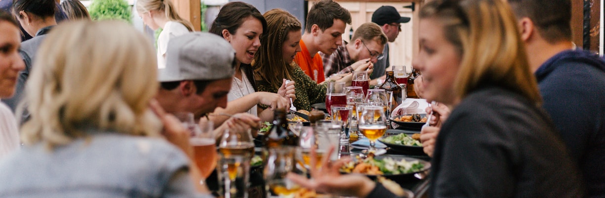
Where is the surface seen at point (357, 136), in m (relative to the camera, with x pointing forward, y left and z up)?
(2.64, -0.27, -0.18)

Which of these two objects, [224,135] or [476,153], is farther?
[224,135]

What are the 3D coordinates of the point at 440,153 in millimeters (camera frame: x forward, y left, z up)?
(1217, -313, -124)

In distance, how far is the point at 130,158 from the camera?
908 millimetres

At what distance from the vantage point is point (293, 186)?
124 centimetres

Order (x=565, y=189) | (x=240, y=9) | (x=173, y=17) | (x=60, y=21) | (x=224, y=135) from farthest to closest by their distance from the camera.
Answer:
(x=173, y=17) > (x=60, y=21) > (x=240, y=9) > (x=224, y=135) > (x=565, y=189)

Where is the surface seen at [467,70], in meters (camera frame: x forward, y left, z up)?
(1.16, -0.36, 0.06)

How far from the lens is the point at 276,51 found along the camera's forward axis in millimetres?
3697

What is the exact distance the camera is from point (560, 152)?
1226mm

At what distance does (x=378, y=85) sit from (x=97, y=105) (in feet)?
13.8

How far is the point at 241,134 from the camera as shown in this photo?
5.26 feet

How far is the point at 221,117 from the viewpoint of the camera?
2635 mm

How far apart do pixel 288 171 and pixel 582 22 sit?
409 cm

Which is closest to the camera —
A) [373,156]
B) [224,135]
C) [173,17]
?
[224,135]

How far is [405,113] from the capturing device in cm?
351

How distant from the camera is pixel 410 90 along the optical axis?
4547 millimetres

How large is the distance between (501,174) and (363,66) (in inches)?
149

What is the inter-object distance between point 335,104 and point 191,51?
1.49m

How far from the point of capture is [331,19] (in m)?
5.12

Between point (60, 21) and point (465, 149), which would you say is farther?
point (60, 21)

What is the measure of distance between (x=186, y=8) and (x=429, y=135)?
436 cm

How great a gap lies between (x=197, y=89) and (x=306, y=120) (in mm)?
1316
